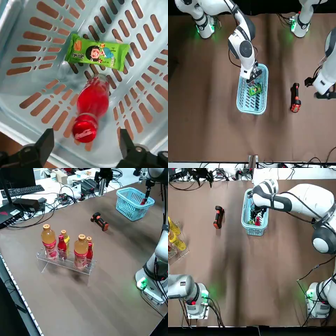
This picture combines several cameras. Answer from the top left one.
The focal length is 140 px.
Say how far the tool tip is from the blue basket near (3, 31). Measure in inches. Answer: 5.5 in.
